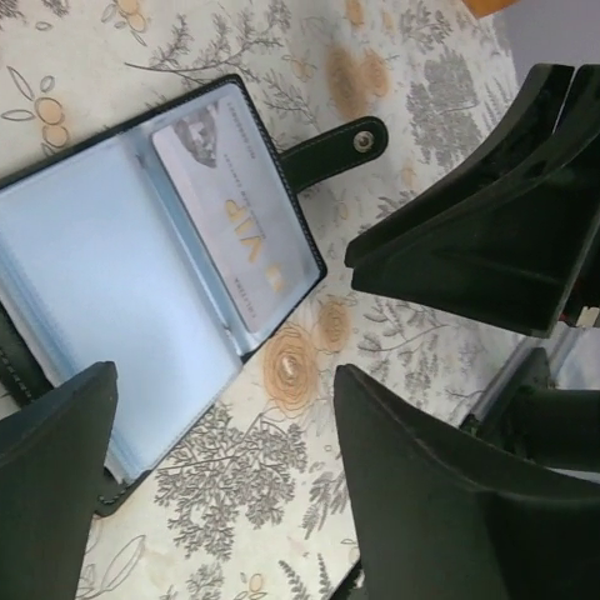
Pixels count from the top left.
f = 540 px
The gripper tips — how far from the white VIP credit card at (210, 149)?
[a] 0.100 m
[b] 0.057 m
[a]
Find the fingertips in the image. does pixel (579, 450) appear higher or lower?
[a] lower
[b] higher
[a]
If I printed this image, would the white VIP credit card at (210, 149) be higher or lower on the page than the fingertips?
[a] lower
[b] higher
[b]
